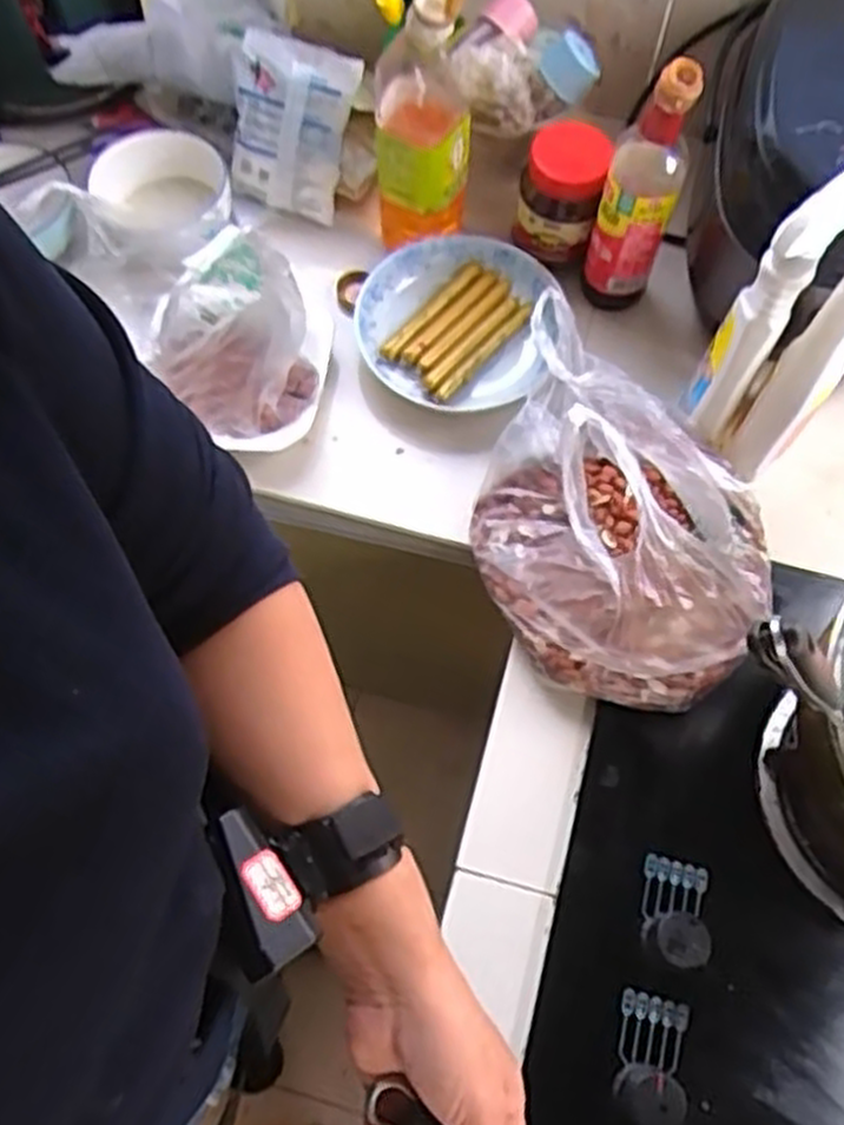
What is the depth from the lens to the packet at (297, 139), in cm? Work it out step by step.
Opposite edges: (304, 42), (269, 207)
Actual size across the view ≈ 15.8 cm
Size in pixels = √((304 - 269)² + (207 - 42)²) = 169 px
Focal length ≈ 900 px
Distance from the camera = focal length · actual size / size in pixels = 900 · 15.8 / 169 = 84.1 cm
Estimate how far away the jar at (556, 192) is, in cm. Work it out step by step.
Opposite edges: (580, 120), (540, 262)
Actual size across the view ≈ 13.5 cm
Size in pixels = √((580 - 540)² + (262 - 120)²) = 148 px
Distance from the camera = focal length · actual size / size in pixels = 900 · 13.5 / 148 = 82.1 cm
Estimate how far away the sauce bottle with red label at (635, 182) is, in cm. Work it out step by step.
Opposite edges: (686, 57), (602, 308)
Actual size across the view ≈ 22.3 cm
Size in pixels = √((686 - 602)² + (308 - 57)²) = 265 px
Distance from the camera = focal length · actual size / size in pixels = 900 · 22.3 / 265 = 75.7 cm
